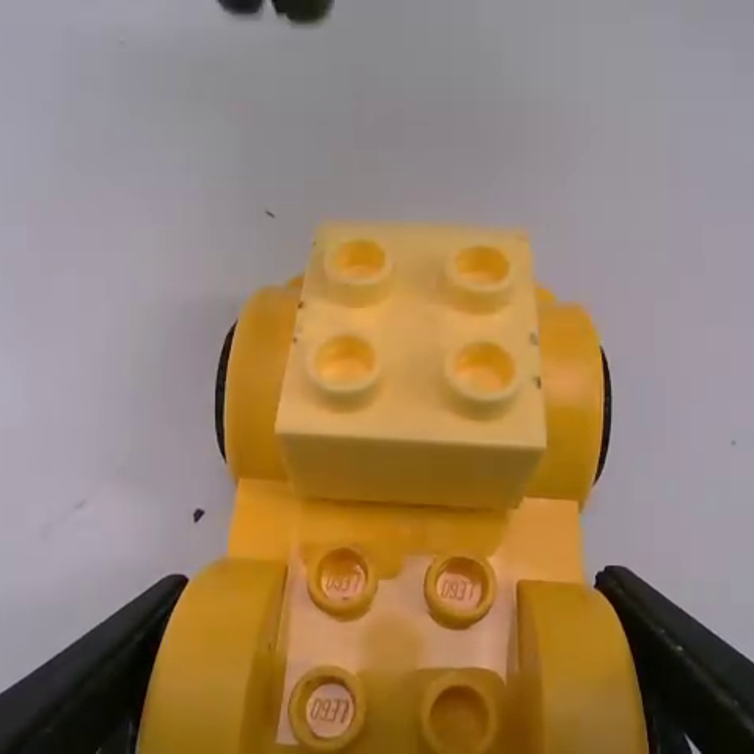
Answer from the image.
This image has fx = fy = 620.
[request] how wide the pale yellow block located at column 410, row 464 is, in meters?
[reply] roughly 0.032 meters
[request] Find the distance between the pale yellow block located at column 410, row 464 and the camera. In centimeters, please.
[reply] Roughly 7.7 centimeters.
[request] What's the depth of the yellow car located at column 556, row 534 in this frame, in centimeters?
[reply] The camera is 8.9 centimeters from the yellow car located at column 556, row 534.
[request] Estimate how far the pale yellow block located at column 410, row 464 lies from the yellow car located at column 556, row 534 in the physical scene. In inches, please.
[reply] Best guess: 1.1 inches.
